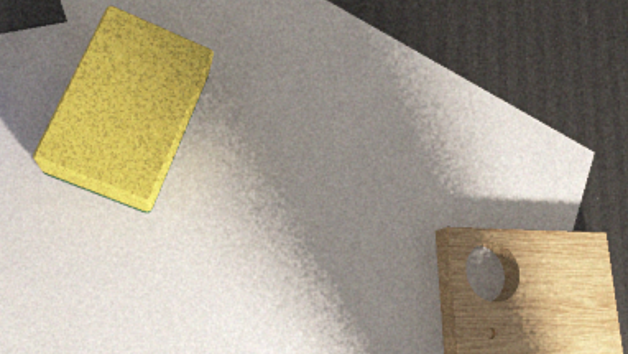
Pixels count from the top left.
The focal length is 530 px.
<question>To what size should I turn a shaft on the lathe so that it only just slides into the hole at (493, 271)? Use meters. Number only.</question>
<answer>0.04</answer>
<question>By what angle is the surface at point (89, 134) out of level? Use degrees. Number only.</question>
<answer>0</answer>
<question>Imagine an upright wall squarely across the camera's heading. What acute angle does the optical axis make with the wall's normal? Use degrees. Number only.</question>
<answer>66</answer>
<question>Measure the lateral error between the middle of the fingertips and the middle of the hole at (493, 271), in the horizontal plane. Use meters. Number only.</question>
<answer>0.22</answer>
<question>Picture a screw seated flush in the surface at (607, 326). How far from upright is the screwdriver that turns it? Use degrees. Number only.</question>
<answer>0</answer>
